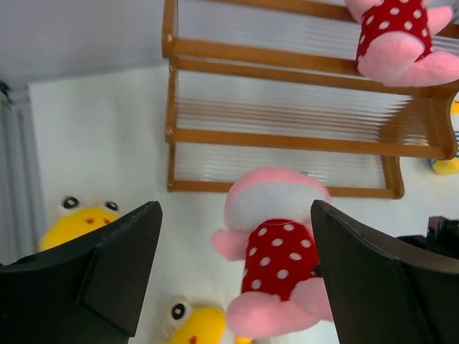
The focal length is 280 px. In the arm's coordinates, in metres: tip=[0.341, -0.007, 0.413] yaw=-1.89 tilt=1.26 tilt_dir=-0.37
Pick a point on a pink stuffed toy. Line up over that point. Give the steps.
Pink stuffed toy: at (282, 299)
Where the gripper would land: (214, 245)
Gap right in the image: about 0.047 m
Gap up in the image: about -0.047 m
Image right, in the arm's axes = (cos(yaw), sin(yaw)) = (cos(-1.89), sin(-1.89)) = (-0.314, -0.949)
Image up, in the arm's axes = (-sin(yaw), cos(yaw)) = (0.949, -0.314)
Move = gap right * image right + gap up * image up = 0.047 * (-0.314, -0.949) + (-0.047) * (0.949, -0.314) = (-0.059, -0.030) m
Goal = tip + move = (0.341, -0.007) + (-0.059, -0.030) = (0.282, -0.037) m
Distance to move = sqrt((-0.059)^2 + (-0.030)^2) = 0.066 m
Lined up already (within 0.02 m)? 0.066 >= 0.02, so no
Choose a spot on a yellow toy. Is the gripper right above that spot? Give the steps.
Yellow toy: at (79, 220)
Where the gripper would land: (214, 245)
Gap right in the image: about -0.194 m
Gap up in the image: about 0.051 m
Image right, in the arm's axes = (cos(yaw), sin(yaw)) = (cos(-1.89), sin(-1.89)) = (-0.314, -0.949)
Image up, in the arm's axes = (-sin(yaw), cos(yaw)) = (0.949, -0.314)
Move = gap right * image right + gap up * image up = -0.194 * (-0.314, -0.949) + 0.051 * (0.949, -0.314) = (0.109, 0.168) m
Goal = tip + move = (0.341, -0.007) + (0.109, 0.168) = (0.450, 0.161) m
Distance to move = sqrt(0.109^2 + 0.168^2) = 0.200 m
Lined up (within 0.02 m)? 0.200 >= 0.02, so no
